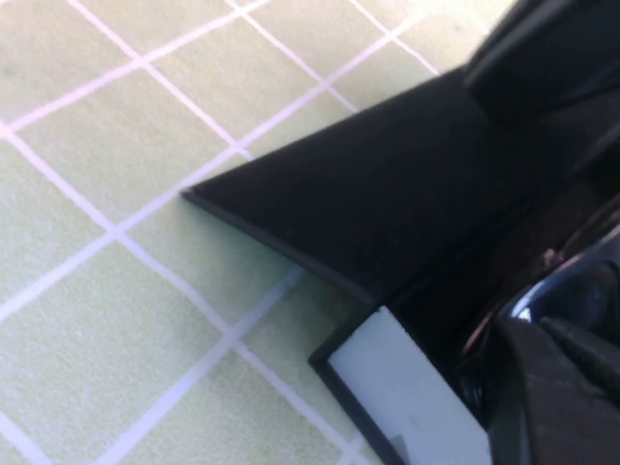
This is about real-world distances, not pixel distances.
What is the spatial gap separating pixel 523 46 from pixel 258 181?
0.274 feet

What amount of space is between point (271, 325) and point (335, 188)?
0.145ft

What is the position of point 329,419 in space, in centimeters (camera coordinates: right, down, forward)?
(0.6, 4.4, 14.3)

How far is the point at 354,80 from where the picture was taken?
0.210 metres

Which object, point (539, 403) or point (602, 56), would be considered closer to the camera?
point (539, 403)

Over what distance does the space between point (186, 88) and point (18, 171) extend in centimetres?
5.7

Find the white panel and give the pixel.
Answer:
[402,383]

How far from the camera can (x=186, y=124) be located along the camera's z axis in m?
0.173

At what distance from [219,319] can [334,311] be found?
0.105ft

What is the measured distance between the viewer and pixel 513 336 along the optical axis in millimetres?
101

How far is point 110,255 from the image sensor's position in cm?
14.4

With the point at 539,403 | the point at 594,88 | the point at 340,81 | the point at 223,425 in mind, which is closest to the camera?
the point at 539,403

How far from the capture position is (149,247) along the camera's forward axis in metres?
0.148

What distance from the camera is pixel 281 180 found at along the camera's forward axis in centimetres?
16.6

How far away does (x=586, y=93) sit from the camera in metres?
0.168

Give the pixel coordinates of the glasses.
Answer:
(542, 303)

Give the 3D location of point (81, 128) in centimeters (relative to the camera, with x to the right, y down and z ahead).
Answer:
(-6.1, -3.1, 16.0)

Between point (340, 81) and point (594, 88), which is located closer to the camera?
point (594, 88)

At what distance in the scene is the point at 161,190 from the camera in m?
0.158
